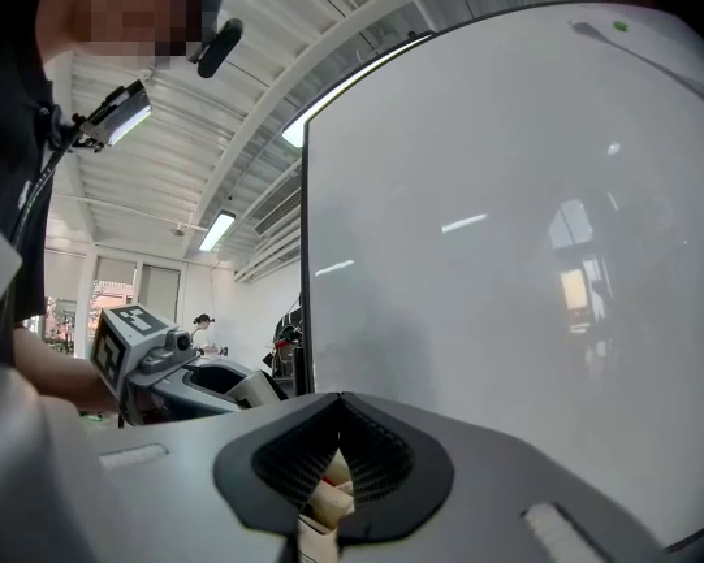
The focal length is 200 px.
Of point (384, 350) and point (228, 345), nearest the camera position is point (384, 350).
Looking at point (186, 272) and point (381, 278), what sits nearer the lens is point (381, 278).
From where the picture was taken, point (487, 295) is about seventeen centimetres away.
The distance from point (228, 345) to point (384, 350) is four hundred twenty-two centimetres.
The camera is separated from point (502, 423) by thirteen centimetres.
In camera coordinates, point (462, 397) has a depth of sixteen centimetres.
